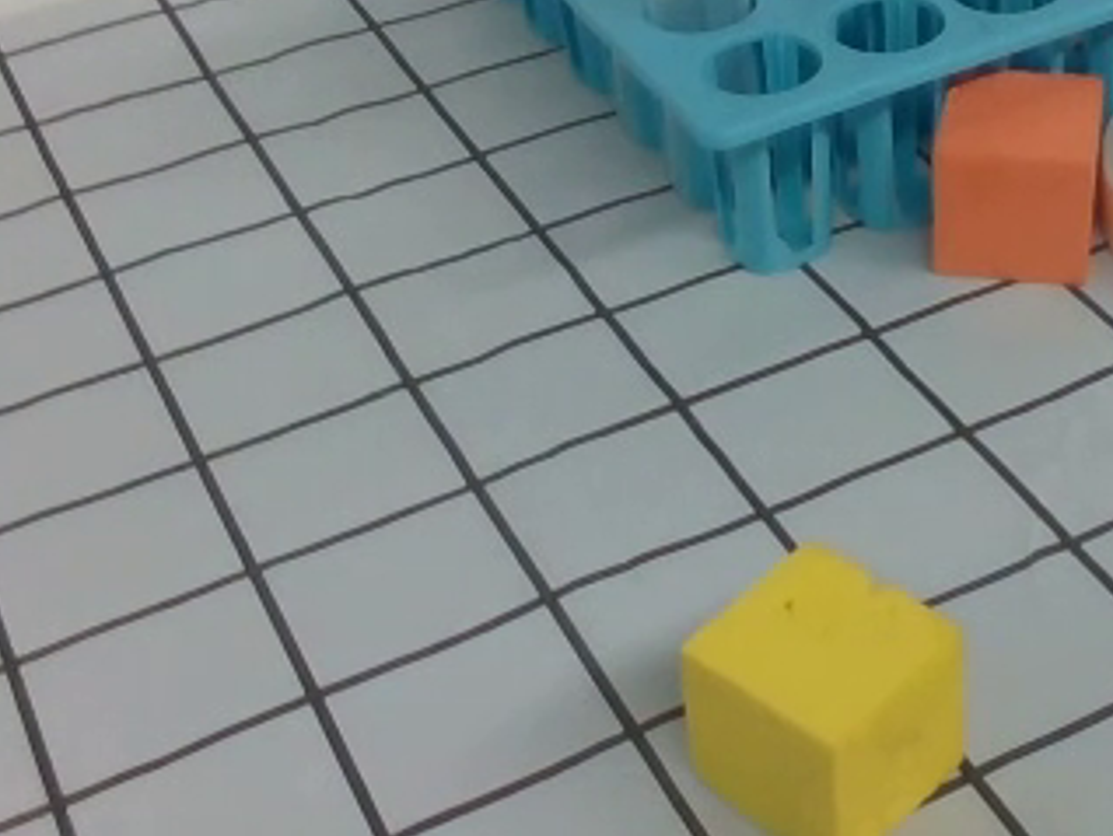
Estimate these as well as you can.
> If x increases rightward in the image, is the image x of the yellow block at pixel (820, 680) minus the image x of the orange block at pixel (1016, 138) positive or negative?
Negative
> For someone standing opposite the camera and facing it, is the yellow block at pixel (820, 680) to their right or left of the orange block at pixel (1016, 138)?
Right
